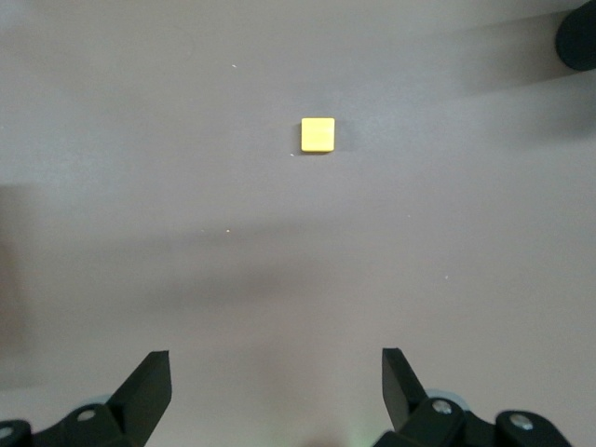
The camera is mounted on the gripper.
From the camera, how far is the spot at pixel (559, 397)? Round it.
The depth is 66 centimeters.

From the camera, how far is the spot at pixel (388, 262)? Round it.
The depth is 63 centimeters.

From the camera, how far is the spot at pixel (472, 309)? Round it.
The depth is 64 centimeters.

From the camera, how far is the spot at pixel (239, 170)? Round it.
The depth is 62 centimeters.

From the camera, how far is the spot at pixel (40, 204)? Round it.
The depth is 64 centimeters.

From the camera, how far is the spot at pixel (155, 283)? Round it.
The depth is 66 centimeters.

